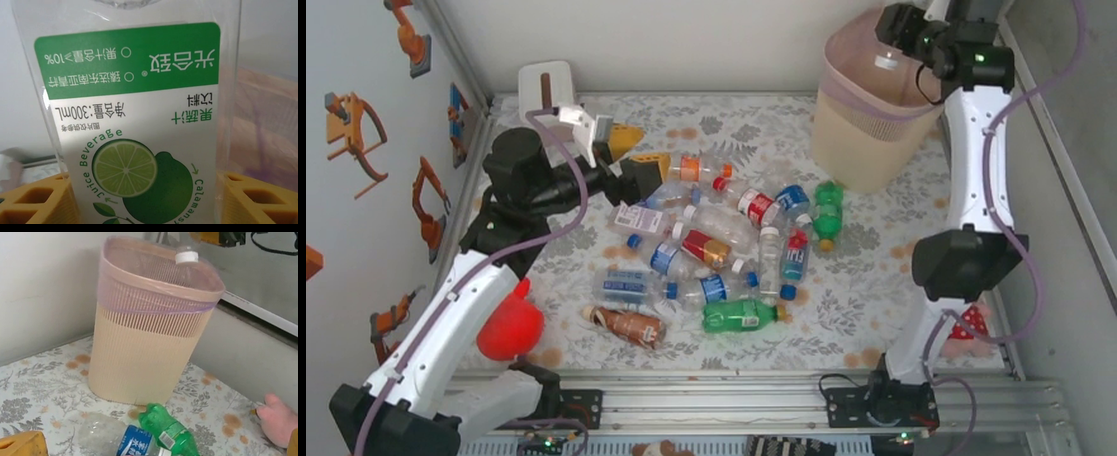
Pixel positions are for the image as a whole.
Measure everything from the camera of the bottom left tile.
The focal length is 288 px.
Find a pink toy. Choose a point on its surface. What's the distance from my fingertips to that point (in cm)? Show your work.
Where the fingertips would meet: pixel (167, 444), depth ≈ 9.3 cm
Pink toy: pixel (281, 419), depth ≈ 63.2 cm
Ahead = object depth - fingertip depth = 63.2 - 9.3 = 53.9 cm
Right of the fingertips ≈ 26.4 cm
Down from the fingertips ≈ 14.6 cm
Straight-line distance = sqrt(ahead^2 + right^2 + down^2) = sqrt(53.9^2 + 26.4^2 + 14.6^2) = 61.8 cm
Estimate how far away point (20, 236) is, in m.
0.568
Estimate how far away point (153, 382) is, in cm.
61.0
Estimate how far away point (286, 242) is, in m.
0.733
